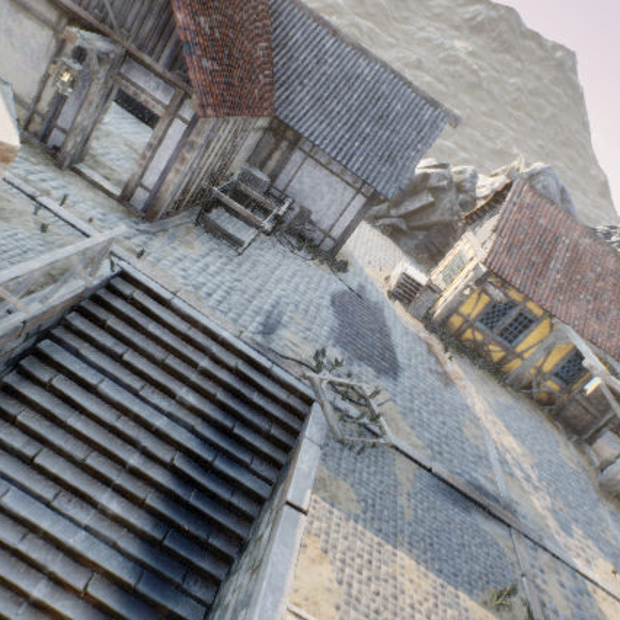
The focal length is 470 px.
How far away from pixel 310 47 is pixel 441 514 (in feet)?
43.4

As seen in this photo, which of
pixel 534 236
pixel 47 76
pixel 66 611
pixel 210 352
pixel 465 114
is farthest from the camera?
pixel 465 114

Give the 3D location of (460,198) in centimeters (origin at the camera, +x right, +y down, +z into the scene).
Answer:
(789, -590, 2343)

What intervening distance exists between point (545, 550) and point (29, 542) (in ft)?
30.3

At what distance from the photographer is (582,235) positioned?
16.0 metres

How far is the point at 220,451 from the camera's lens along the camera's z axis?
329 inches

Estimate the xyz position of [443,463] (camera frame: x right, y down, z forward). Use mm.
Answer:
(2816, 3146, 10095)

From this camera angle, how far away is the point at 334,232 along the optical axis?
15.3 m

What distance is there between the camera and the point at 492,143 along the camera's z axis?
75.1m

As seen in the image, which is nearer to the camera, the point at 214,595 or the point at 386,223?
the point at 214,595

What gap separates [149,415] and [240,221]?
22.3 ft

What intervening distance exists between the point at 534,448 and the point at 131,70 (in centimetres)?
1407

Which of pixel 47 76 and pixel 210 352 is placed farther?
pixel 47 76

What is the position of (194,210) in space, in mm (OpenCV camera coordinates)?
(-3053, -2710, 12284)

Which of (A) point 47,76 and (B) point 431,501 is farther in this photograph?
(A) point 47,76

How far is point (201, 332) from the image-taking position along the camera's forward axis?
8951mm

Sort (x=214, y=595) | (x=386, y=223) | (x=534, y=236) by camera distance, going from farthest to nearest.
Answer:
(x=386, y=223) → (x=534, y=236) → (x=214, y=595)

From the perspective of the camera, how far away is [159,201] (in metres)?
10.3

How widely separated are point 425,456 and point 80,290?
23.8 ft

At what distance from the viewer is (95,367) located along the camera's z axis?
8.11m

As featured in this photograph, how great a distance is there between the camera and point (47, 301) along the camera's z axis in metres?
6.77

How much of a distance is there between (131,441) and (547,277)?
13.3 m

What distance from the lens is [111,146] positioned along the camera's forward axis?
40.8 ft
